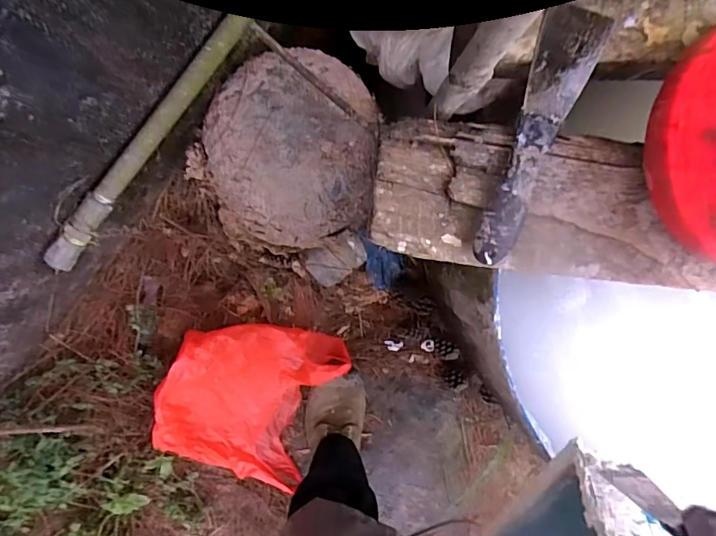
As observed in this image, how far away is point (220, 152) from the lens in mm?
682

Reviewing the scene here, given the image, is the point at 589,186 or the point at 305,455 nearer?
the point at 589,186

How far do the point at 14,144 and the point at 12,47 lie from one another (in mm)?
107

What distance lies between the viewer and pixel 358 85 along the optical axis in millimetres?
709

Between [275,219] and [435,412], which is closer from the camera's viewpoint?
[275,219]

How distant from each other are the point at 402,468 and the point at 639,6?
33.72 inches

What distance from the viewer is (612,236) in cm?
39.2

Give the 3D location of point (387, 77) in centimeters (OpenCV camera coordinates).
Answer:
(4.2, -26.9, 71.1)

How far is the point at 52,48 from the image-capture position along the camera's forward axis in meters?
0.406

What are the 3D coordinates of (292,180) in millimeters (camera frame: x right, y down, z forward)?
(-85, -115, 663)

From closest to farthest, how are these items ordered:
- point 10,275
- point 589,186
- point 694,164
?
point 694,164, point 589,186, point 10,275

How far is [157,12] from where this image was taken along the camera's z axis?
1.601 ft

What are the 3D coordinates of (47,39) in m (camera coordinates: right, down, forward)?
(-0.244, -0.179, 0.396)

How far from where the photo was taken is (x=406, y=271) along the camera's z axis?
87.3 centimetres

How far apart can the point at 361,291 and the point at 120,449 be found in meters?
0.516

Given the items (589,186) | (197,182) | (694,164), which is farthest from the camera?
(197,182)

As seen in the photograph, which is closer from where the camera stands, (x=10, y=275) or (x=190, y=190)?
(x=10, y=275)

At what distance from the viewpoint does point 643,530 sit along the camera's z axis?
40.1 cm

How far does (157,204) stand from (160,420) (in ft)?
1.156

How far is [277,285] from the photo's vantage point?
882 mm

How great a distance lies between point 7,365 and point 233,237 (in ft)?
1.353

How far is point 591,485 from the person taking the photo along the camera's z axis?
414mm

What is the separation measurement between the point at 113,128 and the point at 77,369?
0.456 meters
